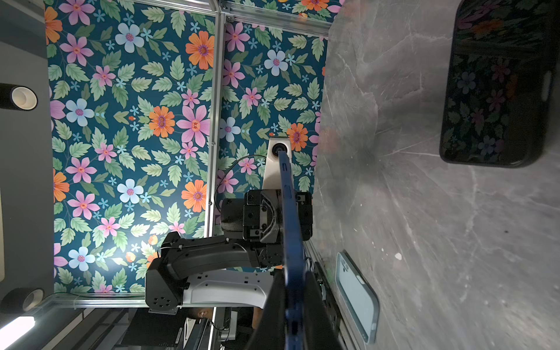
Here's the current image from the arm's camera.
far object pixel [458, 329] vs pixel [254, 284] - pixel [254, 284]
